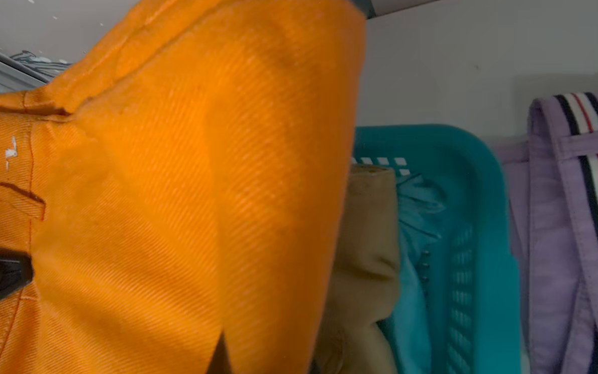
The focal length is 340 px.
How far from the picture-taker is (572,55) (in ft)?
0.922

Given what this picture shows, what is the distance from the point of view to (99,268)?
144 millimetres

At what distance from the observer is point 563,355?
8.76 inches

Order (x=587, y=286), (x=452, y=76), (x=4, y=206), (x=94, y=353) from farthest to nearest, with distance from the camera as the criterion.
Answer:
1. (x=452, y=76)
2. (x=587, y=286)
3. (x=4, y=206)
4. (x=94, y=353)

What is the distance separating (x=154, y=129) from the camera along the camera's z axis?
10.4 cm

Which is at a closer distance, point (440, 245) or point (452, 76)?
point (440, 245)

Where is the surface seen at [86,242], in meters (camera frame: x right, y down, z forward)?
(-0.102, 0.025, 0.152)

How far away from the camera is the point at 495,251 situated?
0.589 ft

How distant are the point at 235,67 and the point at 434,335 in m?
0.217

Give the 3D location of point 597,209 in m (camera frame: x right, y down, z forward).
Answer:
(0.173, 0.010, 0.225)

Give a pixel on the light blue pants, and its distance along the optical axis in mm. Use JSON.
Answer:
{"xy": [414, 322], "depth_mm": 220}

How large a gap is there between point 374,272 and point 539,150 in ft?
0.479

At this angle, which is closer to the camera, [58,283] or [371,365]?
[58,283]

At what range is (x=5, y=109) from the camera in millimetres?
190

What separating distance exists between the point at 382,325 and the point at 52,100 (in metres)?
0.236

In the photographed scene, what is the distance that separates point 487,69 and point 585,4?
0.257 feet

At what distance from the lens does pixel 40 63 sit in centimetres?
53.8

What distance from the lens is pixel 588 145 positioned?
232 mm
